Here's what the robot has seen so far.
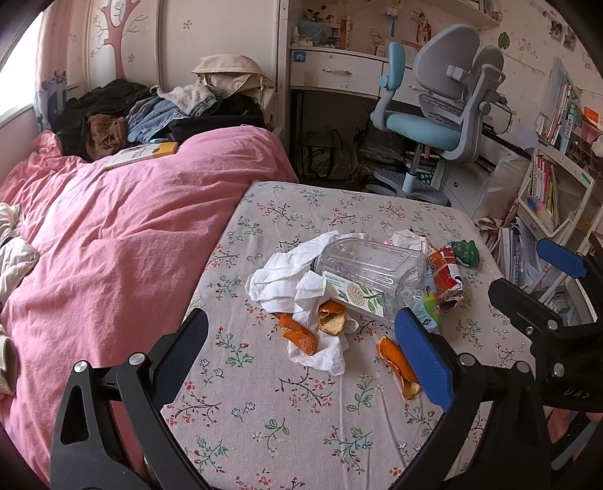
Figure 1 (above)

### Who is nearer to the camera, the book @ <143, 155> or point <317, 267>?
point <317, 267>

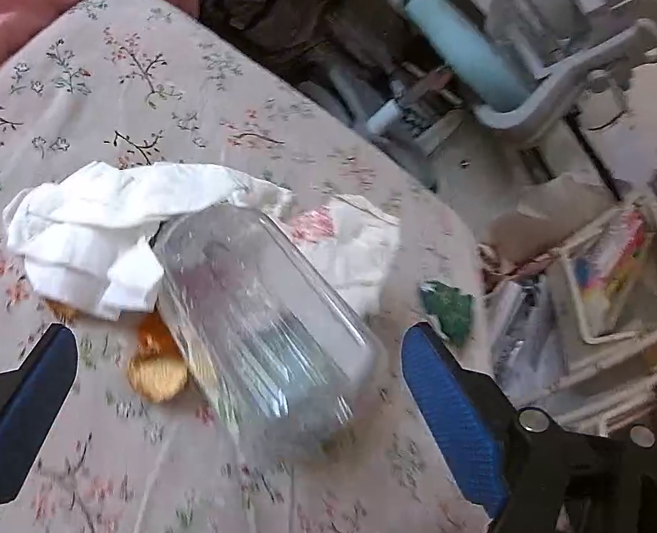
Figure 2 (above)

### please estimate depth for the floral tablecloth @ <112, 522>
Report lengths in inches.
about 6.0 inches

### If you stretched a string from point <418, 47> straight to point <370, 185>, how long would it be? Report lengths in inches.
about 49.9 inches

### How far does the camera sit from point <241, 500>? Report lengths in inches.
about 7.9 inches

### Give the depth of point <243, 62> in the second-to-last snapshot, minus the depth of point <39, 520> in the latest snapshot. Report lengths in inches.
20.1 inches

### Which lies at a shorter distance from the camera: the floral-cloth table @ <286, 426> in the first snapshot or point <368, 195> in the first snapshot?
the floral-cloth table @ <286, 426> in the first snapshot

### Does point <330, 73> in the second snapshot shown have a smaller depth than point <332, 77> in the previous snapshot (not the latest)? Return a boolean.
false

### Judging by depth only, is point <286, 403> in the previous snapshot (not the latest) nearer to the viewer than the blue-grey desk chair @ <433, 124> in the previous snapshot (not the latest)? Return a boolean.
true

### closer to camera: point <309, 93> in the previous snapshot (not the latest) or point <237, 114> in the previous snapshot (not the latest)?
point <237, 114> in the previous snapshot (not the latest)

